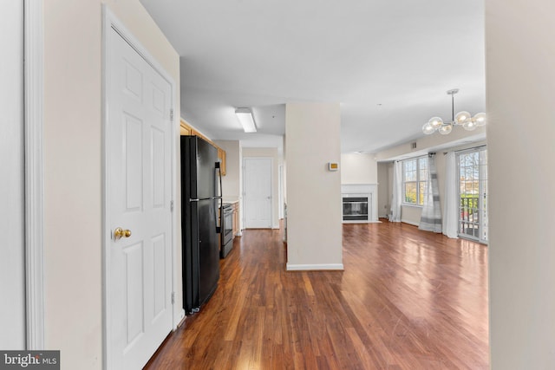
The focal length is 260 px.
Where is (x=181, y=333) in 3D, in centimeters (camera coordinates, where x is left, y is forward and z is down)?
(80, 212, 123)

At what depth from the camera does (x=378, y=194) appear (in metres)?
9.70

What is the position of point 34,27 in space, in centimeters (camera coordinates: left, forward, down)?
(89, 93, -58)

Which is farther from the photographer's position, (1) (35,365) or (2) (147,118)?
(2) (147,118)

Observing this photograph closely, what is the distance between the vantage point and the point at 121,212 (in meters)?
1.49

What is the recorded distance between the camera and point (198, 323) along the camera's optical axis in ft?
7.43

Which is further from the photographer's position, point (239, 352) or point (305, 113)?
point (305, 113)

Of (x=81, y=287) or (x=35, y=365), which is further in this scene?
(x=81, y=287)

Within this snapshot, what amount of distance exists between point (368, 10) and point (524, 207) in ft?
5.61

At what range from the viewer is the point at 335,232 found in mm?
3725

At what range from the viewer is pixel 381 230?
23.6 ft

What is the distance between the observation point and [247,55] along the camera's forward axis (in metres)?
2.41

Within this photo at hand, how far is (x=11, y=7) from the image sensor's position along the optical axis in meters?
0.88

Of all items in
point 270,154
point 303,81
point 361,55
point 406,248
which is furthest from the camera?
point 270,154

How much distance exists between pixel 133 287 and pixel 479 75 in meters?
3.89

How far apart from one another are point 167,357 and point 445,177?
6747mm

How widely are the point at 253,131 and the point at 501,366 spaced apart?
15.5 ft

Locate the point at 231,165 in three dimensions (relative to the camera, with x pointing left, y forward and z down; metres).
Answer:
(1.16, 6.52, -0.51)

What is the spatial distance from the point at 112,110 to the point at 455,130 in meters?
5.96

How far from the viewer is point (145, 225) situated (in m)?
1.74

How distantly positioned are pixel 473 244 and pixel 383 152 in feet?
13.7

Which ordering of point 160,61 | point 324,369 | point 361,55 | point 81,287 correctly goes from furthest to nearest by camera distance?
point 361,55 > point 160,61 > point 324,369 > point 81,287

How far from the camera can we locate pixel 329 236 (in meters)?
3.72
